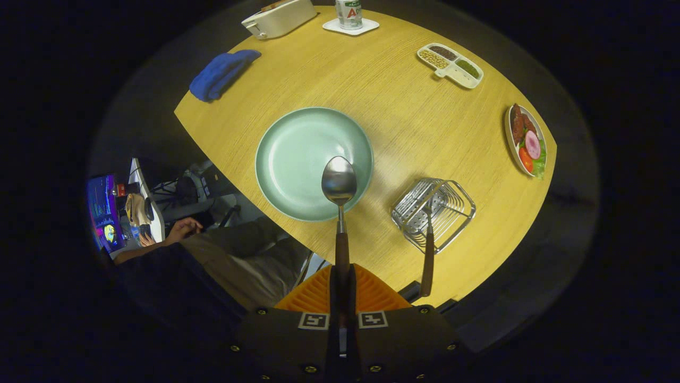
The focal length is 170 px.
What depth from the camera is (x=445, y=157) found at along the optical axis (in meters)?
0.277

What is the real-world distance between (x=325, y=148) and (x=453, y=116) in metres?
0.264

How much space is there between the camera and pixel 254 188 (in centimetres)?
31.9

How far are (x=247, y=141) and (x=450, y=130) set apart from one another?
40.4 centimetres

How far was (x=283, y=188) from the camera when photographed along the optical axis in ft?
0.986

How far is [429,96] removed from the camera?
0.254 m

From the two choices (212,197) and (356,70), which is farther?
(212,197)

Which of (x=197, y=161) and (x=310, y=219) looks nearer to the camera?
(x=310, y=219)

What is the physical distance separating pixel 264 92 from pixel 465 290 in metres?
0.759

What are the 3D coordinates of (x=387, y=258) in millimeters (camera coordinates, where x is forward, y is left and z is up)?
(327, -87, -139)

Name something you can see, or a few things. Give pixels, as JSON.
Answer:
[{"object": "wire cutlery holder", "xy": [452, 202]}, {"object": "pale green plate", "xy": [298, 155]}, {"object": "fork", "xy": [427, 249]}, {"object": "coaster", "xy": [365, 28]}, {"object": "white toaster", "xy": [278, 18]}, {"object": "spoon", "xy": [339, 186]}]

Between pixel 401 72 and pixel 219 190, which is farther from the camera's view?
pixel 219 190

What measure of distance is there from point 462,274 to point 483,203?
211 millimetres

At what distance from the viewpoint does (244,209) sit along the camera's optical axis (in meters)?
1.357

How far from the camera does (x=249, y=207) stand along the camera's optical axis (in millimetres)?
1347

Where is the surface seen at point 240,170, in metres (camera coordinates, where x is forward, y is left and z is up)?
(0.314, 0.216, 0.067)

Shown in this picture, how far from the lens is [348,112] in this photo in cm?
27.7

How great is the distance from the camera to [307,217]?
28.6 cm
